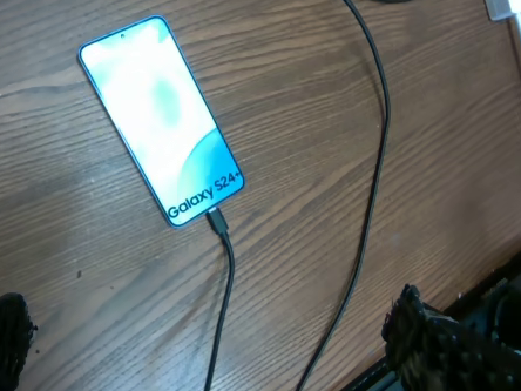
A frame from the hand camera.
1. How far away does the phone sit from the point where this was shot? No need to be exact.
Approximately 29 centimetres.
2. In the real world, how wide is the phone? No need to be exact.
Something like 7 centimetres.
3. Sanity check: how long is the phone really? No need to be exact.
around 16 centimetres
